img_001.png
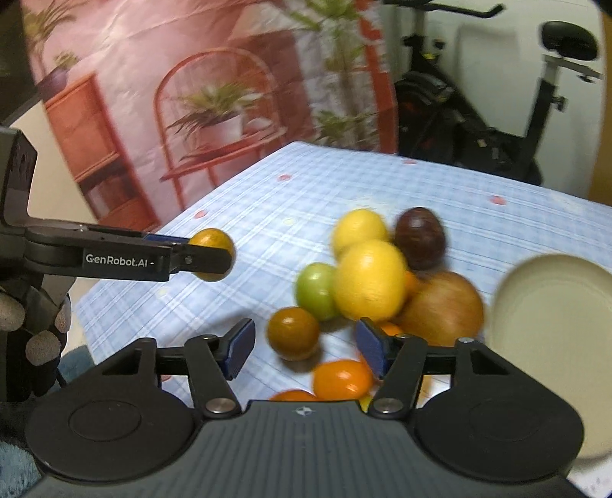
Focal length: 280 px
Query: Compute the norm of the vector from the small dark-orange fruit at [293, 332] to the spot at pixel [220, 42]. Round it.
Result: 34 inches
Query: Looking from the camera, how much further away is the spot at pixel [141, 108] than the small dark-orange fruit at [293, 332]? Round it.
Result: 19 inches
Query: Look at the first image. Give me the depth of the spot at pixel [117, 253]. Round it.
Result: 5 inches
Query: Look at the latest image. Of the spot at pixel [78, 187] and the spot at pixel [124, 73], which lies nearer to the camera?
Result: the spot at pixel [124, 73]
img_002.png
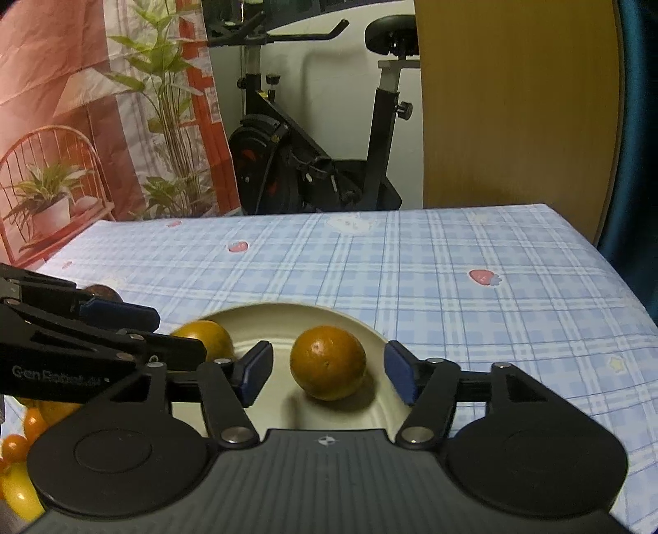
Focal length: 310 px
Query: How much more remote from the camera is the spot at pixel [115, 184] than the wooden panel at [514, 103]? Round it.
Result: 19 inches
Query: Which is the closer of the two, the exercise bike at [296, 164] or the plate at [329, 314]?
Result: the plate
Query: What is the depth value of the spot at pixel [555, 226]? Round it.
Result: 12 inches
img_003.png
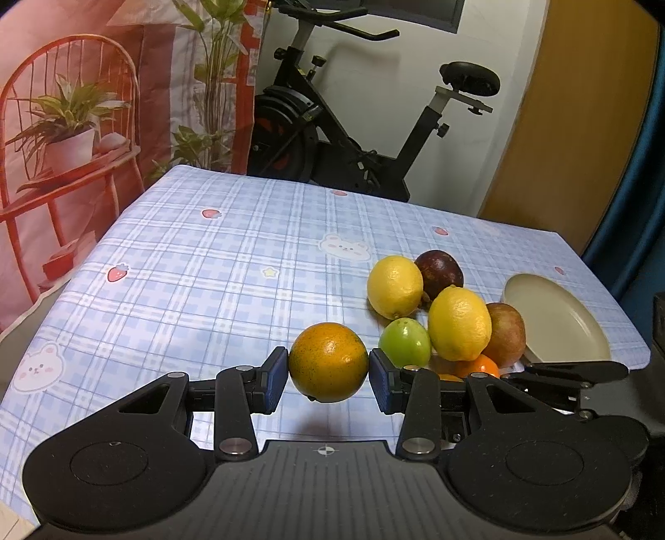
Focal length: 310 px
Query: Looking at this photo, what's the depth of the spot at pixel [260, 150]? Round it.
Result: 46 inches
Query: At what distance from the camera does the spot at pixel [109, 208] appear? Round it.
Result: 26 inches
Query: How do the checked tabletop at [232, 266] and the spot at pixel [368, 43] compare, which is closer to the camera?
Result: the checked tabletop at [232, 266]
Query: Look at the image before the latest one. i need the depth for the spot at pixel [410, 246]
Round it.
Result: 12 inches
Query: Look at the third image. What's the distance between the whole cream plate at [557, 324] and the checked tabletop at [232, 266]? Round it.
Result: 17 inches
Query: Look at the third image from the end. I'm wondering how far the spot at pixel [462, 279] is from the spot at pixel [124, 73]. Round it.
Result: 36 inches
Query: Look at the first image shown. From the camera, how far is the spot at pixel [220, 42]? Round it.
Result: 26 inches
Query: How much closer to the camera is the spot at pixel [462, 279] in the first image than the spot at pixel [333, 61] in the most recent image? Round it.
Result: 37 inches
